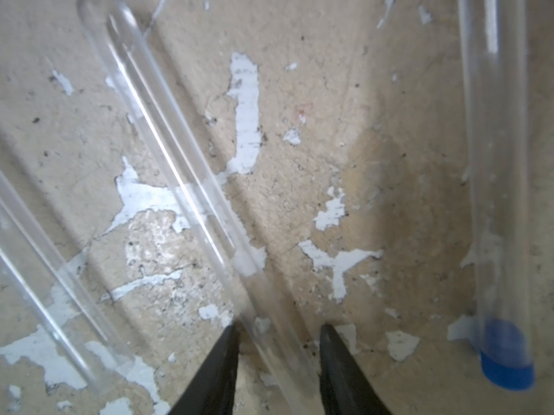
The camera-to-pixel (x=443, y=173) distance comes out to 8.4 centimeters.
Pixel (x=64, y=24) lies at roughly 7.3 centimeters from the camera.
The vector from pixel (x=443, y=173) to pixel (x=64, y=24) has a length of 13.3 centimeters.
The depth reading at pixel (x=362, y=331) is 9.7 centimeters.
